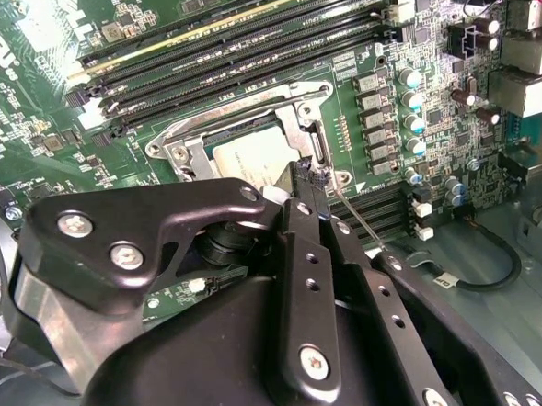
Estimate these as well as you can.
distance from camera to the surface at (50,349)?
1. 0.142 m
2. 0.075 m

2. 0.075 m

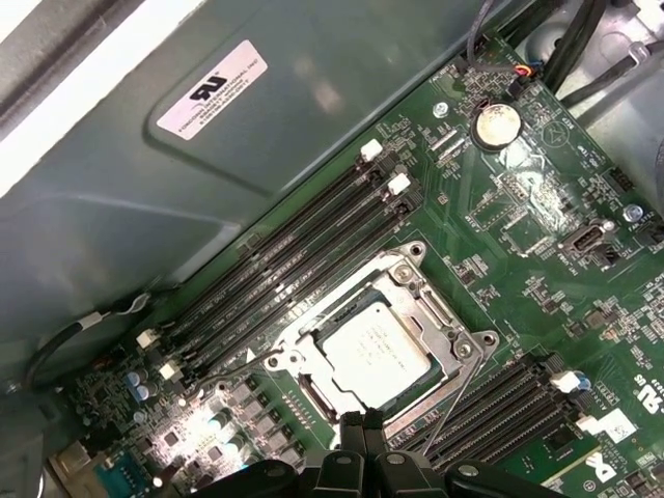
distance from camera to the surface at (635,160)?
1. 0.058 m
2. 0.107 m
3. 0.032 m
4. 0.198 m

4. 0.198 m

